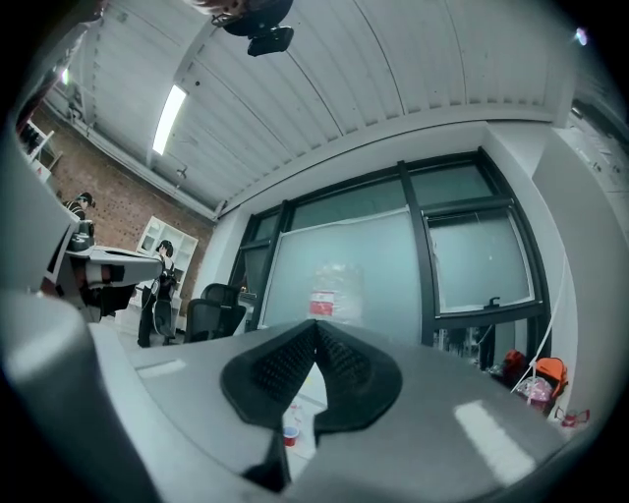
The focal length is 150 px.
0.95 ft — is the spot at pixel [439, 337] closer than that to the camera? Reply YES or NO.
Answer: NO.
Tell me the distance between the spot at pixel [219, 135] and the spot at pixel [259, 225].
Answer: 5.4 ft.
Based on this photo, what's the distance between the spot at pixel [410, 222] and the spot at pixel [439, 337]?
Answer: 3.0 ft.
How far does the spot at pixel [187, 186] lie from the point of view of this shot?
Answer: 7.9 ft.
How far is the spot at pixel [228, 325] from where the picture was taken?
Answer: 3.3 ft.
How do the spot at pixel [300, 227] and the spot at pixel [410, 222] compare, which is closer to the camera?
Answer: The spot at pixel [410, 222].
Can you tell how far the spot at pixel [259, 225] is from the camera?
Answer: 8.8 ft.
